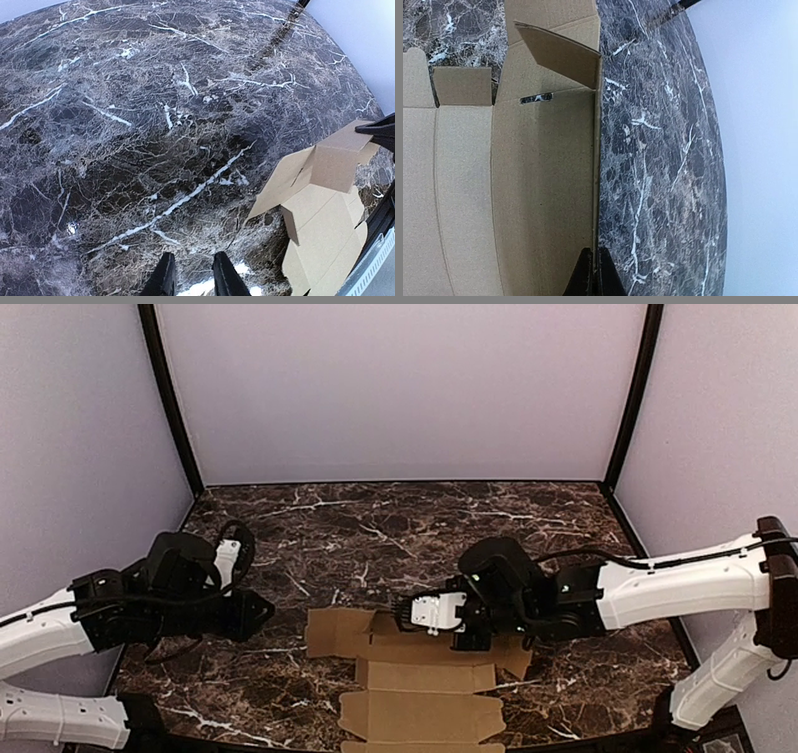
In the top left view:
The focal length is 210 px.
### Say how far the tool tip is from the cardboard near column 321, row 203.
29.3 cm

